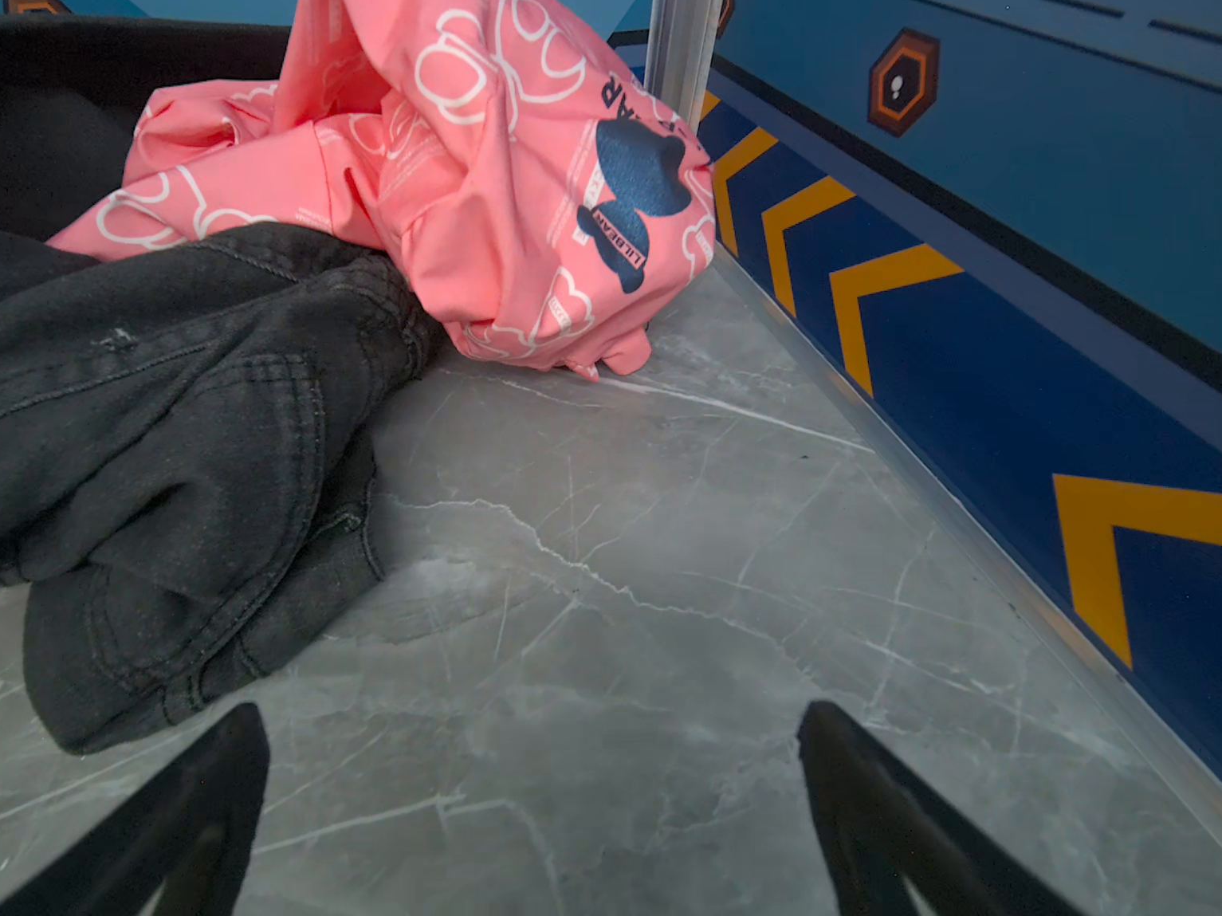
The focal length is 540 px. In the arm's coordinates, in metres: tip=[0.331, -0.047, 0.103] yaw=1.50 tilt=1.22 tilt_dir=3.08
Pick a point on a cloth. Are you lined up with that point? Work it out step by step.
Cloth: pixel (452, 133)
Going straight down, the gripper lands at: (534, 828)
Gap right in the image ≈ -0.022 m
Gap up in the image ≈ 0.147 m
Image right, in the arm's axes = (cos(yaw), sin(yaw)) = (cos(1.50), sin(1.50)) = (0.071, 0.997)
Image up, in the arm's axes = (-sin(yaw), cos(yaw)) = (-0.997, 0.071)
Move = gap right · image right + gap up · image up = -0.022 · (0.071, 0.997) + 0.147 · (-0.997, 0.071) = (-0.148, -0.011) m
Target = tip + move = (0.331, -0.047) + (-0.148, -0.011) = (0.183, -0.058) m
Distance to move = √((-0.148)² + (-0.011)²) = 0.148 m
Lined up (within 0.02 m)? 0.148 ≥ 0.02, so no
